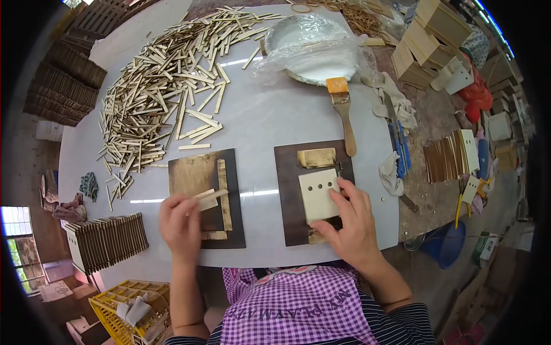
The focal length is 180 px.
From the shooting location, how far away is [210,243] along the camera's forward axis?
32.3 centimetres

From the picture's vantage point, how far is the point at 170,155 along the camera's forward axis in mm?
351

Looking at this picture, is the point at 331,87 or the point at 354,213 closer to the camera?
the point at 354,213

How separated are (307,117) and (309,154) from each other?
0.08 m

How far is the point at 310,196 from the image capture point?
0.31 m

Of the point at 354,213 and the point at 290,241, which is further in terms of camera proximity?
the point at 290,241

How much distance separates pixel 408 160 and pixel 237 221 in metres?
0.39

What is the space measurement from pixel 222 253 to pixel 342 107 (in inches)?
14.43

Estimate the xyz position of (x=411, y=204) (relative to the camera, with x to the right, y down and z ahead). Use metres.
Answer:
(0.333, 0.067, 0.315)

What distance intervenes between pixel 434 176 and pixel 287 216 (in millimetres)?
376

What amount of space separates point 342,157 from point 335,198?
8.6 cm

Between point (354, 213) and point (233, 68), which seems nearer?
point (354, 213)

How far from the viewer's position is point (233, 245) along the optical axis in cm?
32.3

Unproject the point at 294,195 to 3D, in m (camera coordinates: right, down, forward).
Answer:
(0.043, 0.034, 0.318)

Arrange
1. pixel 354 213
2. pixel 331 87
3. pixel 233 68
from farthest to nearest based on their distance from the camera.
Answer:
pixel 233 68
pixel 331 87
pixel 354 213

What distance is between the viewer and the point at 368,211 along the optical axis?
0.25m

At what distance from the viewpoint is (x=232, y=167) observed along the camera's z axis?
0.34m

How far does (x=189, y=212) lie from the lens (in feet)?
0.84

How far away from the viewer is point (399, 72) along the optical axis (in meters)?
0.32

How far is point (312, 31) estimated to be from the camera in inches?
11.04

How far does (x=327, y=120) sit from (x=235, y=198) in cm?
23.9

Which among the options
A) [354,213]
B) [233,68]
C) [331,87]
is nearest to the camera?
[354,213]

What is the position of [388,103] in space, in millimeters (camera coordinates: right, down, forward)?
(279, -172, 324)
